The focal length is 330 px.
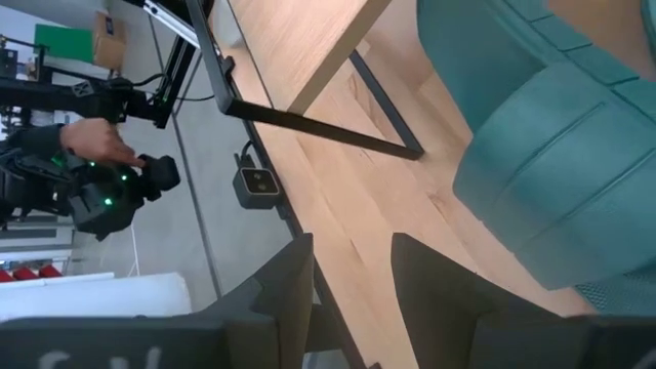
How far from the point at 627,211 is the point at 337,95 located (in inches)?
11.33

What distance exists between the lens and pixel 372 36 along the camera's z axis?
0.331 m

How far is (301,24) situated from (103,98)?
655 millimetres

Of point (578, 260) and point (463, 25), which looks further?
point (463, 25)

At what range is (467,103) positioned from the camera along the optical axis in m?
0.228

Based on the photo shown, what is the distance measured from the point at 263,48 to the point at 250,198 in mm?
219

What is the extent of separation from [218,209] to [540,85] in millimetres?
2331

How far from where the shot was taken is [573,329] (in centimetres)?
3.9

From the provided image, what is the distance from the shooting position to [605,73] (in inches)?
5.28

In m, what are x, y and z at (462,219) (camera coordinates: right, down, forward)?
(0.103, 0.024, 0.255)

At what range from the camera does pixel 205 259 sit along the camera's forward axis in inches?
95.09

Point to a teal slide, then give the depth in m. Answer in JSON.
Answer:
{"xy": [533, 154], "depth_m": 0.128}

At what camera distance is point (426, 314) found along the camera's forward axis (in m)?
0.079

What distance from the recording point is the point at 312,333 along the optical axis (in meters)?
0.370

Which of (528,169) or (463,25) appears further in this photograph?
(463,25)

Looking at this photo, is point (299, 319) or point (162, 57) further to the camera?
point (162, 57)

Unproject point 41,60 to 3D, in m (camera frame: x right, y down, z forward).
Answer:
(-4.030, -1.795, 4.644)

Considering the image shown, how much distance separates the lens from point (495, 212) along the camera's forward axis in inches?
6.58
